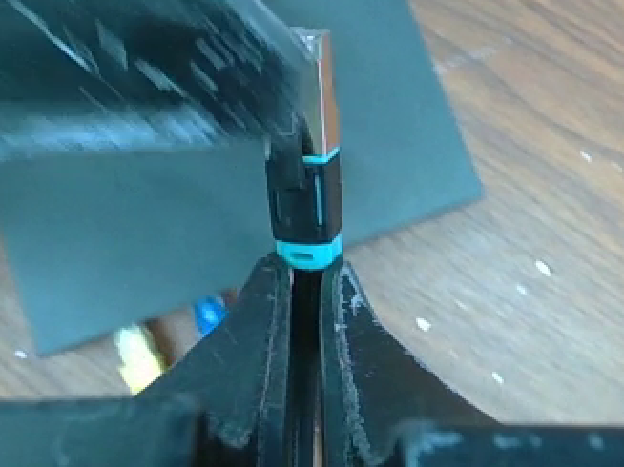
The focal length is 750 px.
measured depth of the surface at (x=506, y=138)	0.276 m
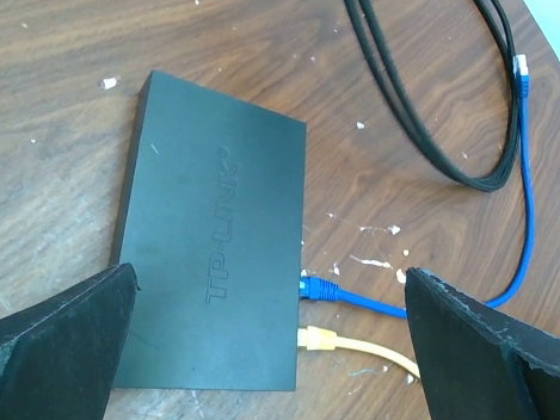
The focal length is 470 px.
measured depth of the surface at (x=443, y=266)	0.363 m
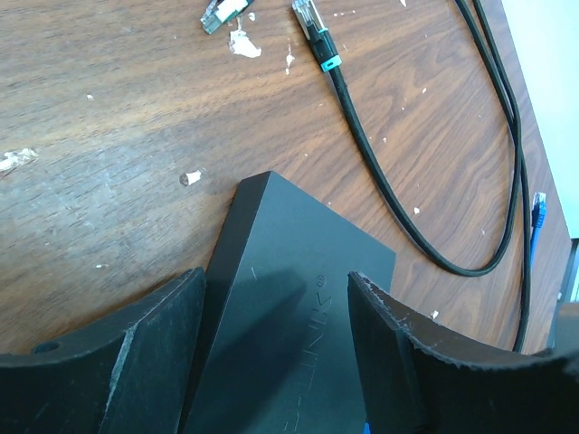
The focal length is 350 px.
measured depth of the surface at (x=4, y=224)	0.114 m
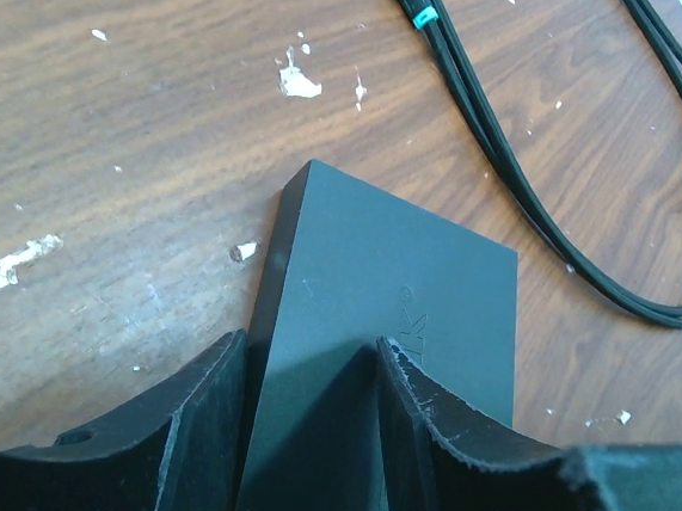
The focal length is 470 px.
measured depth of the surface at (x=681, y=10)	0.449 m
